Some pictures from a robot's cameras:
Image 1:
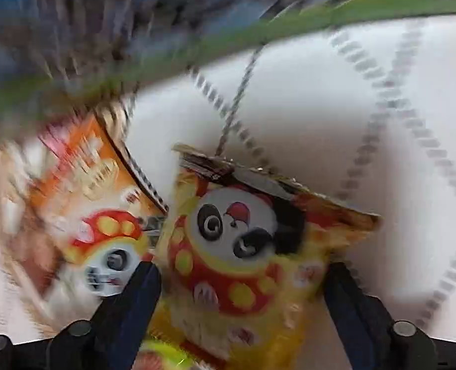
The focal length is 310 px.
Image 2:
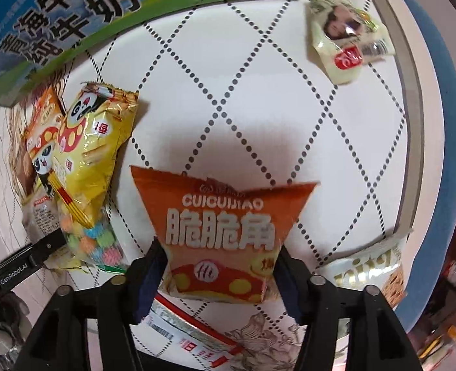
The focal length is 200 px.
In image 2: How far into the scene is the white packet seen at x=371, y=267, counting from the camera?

The white packet seen at x=371, y=267 lies at roughly 10.8 centimetres from the camera.

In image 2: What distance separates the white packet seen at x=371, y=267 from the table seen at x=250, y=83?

A straight line from the white packet seen at x=371, y=267 to the table seen at x=250, y=83 would be 15.0 centimetres long.

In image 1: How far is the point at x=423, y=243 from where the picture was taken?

The camera is separated from the point at x=423, y=243 by 10.7 centimetres.

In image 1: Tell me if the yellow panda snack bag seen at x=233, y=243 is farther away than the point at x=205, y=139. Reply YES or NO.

NO

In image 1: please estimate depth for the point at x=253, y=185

The point at x=253, y=185 sits 11.2 centimetres from the camera.

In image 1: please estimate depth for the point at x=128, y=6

The z-distance from the camera to the point at x=128, y=6 is 7.9 centimetres.

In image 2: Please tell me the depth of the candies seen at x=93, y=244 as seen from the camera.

In camera coordinates, the candies seen at x=93, y=244 has a depth of 14.5 centimetres.

